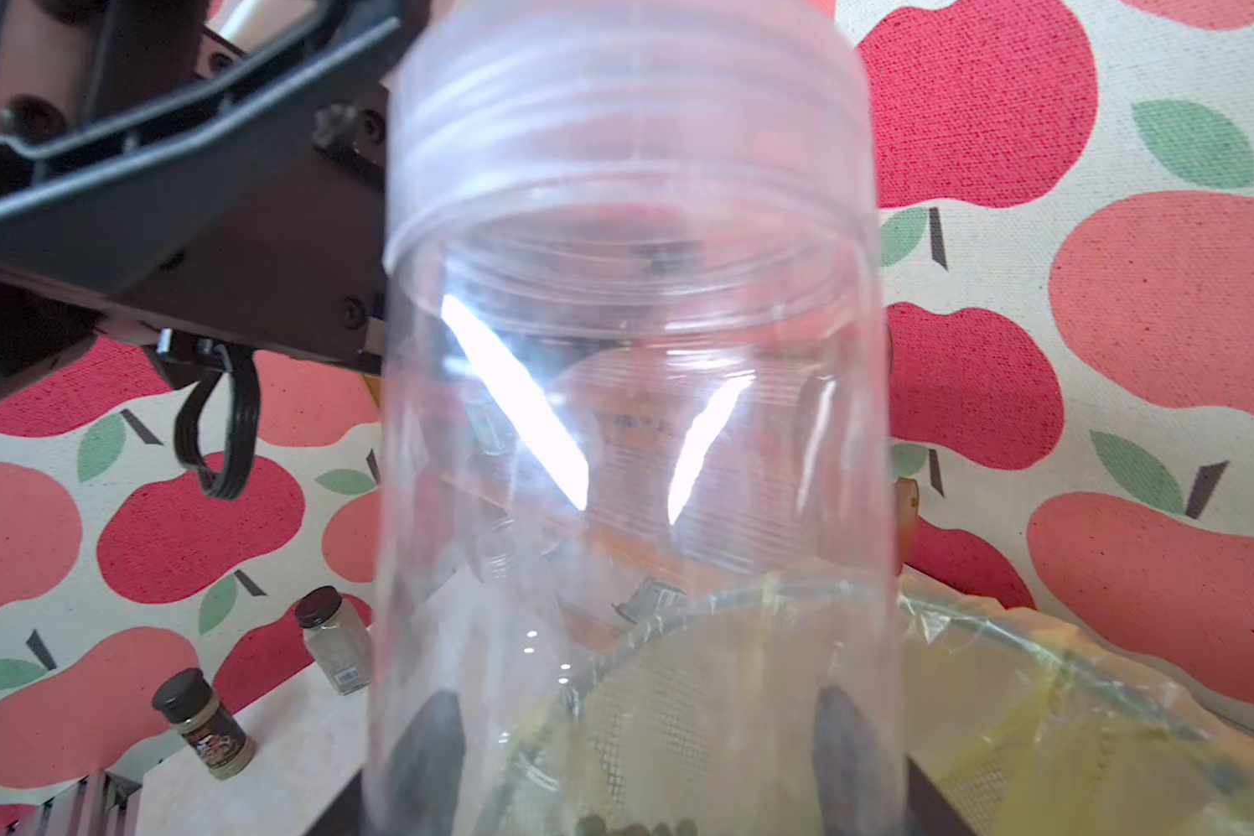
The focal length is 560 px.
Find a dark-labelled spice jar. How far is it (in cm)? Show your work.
Position in the image: (187, 702)
Edges: (169, 679), (238, 771)
Size in the image = sqrt((238 - 169)^2 + (771 - 679)^2) = 115 px
Physical size: about 11.1 cm
Depth = focal length * physical size / size in the image = 560 * 11.1 / 115 = 54.1 cm
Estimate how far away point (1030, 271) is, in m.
0.40
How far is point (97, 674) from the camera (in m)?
0.60
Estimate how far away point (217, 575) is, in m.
0.64
